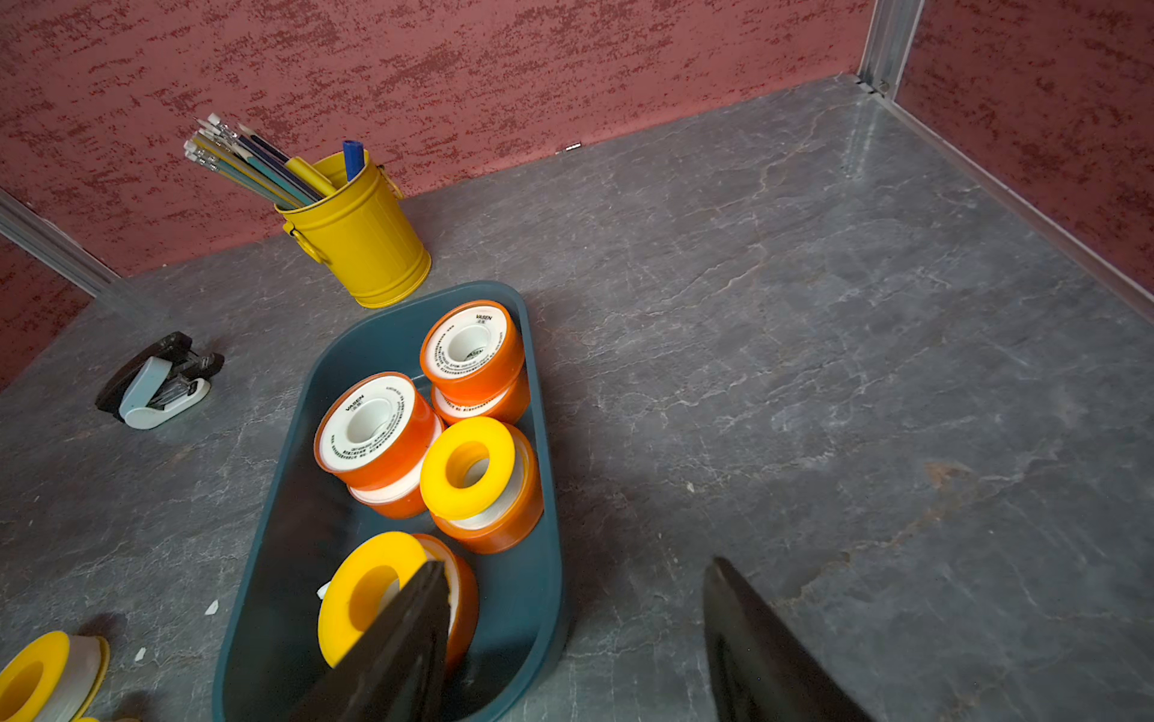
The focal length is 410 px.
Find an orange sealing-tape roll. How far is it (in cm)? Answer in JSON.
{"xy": [490, 354], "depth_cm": 27.3}
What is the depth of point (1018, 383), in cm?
23.0
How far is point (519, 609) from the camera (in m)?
0.222
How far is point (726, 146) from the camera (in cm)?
44.5
